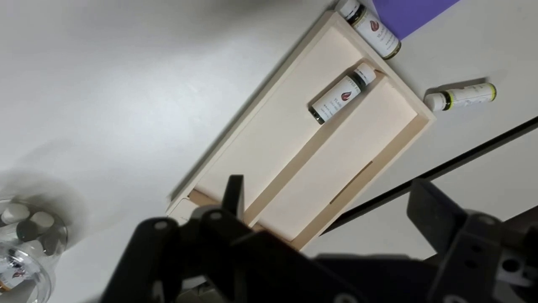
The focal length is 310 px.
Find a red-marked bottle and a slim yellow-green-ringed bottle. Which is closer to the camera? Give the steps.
Red-marked bottle: pixel (373, 31), depth ≈ 30.8 cm
Slim yellow-green-ringed bottle: pixel (466, 96), depth ≈ 36.1 cm
Depths: 30.8 < 36.1
Closer: red-marked bottle
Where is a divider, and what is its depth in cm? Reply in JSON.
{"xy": [289, 173], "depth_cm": 38.2}
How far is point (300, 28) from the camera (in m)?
0.316
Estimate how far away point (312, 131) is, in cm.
37.1
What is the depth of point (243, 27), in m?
0.307
